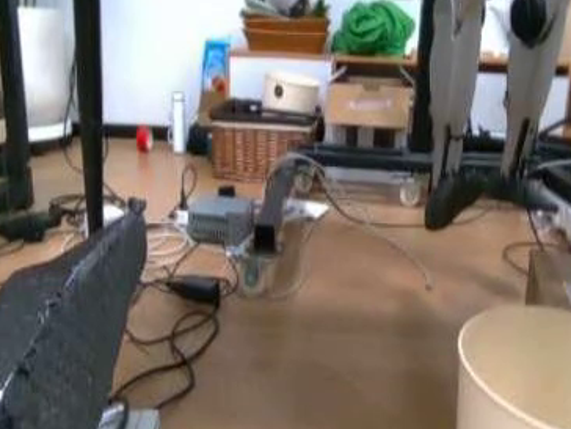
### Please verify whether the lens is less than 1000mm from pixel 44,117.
No

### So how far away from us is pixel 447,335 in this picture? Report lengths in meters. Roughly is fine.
1.10m

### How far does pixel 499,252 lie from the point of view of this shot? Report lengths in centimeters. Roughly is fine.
150cm

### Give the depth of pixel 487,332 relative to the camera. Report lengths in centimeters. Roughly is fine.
59cm

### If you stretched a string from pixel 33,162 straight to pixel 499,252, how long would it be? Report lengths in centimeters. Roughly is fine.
194cm

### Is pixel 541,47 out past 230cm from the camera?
No

